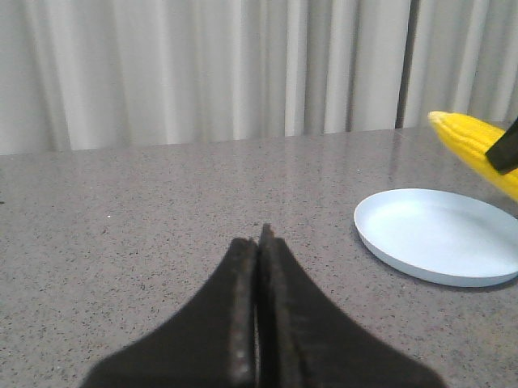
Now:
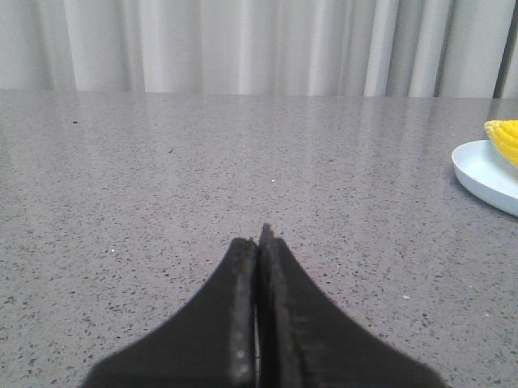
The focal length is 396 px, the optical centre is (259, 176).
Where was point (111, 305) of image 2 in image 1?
out of view
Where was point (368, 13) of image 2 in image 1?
[281, 61]
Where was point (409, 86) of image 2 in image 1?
[324, 121]
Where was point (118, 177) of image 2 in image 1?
[54, 271]
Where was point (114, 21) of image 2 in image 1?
[32, 82]
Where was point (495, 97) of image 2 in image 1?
[398, 127]
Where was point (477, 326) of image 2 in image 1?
out of view
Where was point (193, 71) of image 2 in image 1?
[119, 124]
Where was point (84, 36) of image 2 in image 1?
[2, 100]
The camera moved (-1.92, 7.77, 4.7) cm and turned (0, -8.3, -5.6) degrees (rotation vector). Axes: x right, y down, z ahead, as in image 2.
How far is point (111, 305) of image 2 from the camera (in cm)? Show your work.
Match in image 1: out of view, so can't triangulate
Depth: about 22.5 cm
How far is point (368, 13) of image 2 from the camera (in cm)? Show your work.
Match in image 1: (281, 61)
Lens distortion: small
Without the rotation = (281, 61) rotated by (0, 8.3, 5.6) degrees = (351, 64)
Parallax in y = 64 - 13 = 51 px
Pixels from centre = 64 - 176 = -112 px
Depth = (focal length * move down - pixels from centre * move ahead) / parallax = (396 * 7.77 - (-112) * 4.7) / 51 = (3076.92 - (-526.4)) / 51 = 3603.32 / 51 = 70.7 cm
